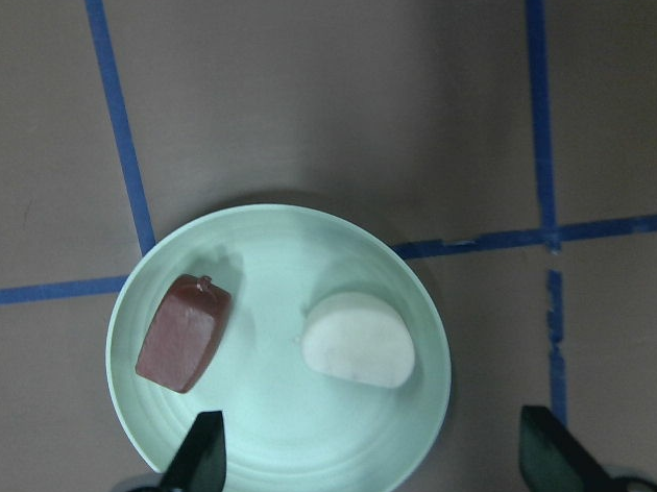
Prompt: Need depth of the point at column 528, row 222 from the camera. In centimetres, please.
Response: I'd estimate 28.1 centimetres.

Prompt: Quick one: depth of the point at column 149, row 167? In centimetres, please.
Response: 28.2 centimetres from the camera.

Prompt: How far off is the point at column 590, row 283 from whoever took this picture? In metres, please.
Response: About 0.287 metres from the camera.

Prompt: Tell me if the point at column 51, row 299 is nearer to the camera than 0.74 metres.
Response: Yes.

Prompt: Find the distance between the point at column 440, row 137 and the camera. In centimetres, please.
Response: Approximately 27.3 centimetres.

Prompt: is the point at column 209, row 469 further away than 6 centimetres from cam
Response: Yes.

